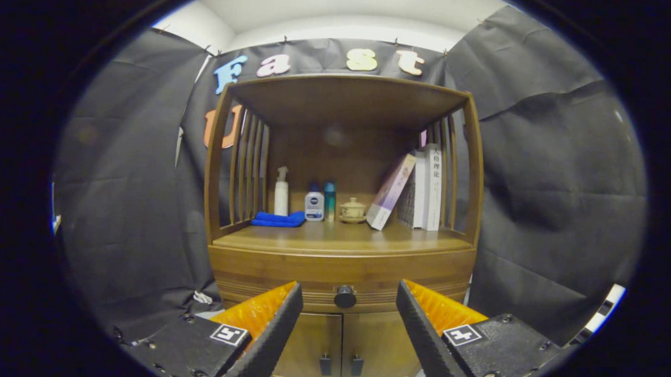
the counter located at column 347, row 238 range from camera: 0.426 meters
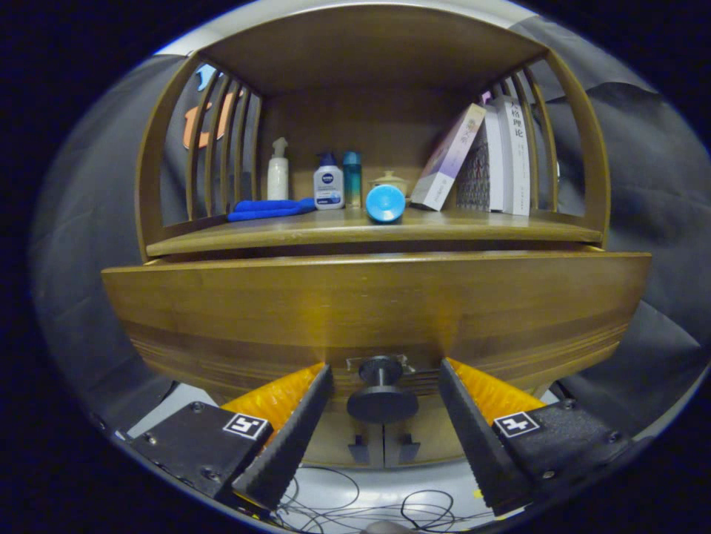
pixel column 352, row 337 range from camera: 0.135 meters
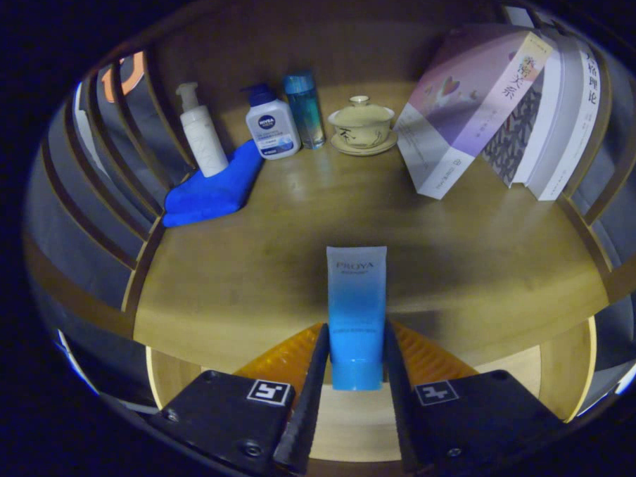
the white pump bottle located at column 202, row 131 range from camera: 0.262 meters
